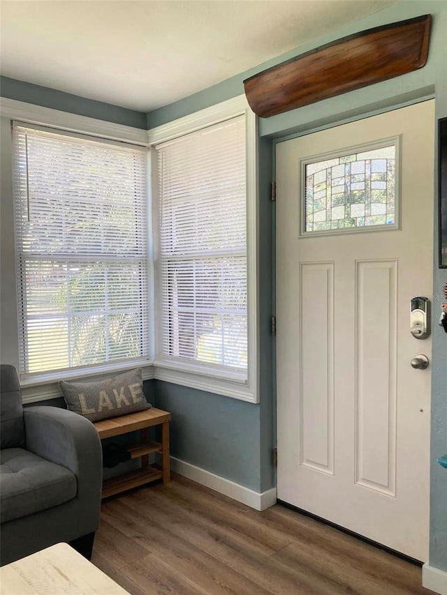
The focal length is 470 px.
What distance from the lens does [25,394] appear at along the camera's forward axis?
8.92 ft

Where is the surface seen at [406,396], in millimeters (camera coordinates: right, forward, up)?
(821, 2129, -446)

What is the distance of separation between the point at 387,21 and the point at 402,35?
16 cm

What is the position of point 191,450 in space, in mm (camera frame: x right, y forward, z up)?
(-207, 3082, -999)

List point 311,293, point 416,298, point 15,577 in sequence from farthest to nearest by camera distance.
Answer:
point 311,293 → point 416,298 → point 15,577

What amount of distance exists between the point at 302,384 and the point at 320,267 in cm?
64

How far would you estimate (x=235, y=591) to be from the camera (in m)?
1.98

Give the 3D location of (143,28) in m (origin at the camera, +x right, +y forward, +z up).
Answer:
(-0.36, 2.12, 1.20)

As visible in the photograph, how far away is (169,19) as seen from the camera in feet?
6.69

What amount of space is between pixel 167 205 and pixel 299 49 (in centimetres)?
130

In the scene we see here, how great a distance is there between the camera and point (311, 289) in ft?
8.19

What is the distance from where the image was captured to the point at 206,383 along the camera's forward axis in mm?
2918

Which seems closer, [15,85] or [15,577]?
[15,577]

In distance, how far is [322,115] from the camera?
2.29m

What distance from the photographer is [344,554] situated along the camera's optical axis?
2.21m

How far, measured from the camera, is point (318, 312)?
2.46m

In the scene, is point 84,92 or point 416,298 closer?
point 416,298

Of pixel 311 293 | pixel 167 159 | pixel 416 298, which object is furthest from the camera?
pixel 167 159

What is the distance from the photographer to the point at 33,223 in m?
2.75

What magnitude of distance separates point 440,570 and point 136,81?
9.29ft

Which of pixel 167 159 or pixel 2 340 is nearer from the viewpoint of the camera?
pixel 2 340

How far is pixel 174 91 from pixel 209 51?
0.56m

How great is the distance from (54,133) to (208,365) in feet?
5.49
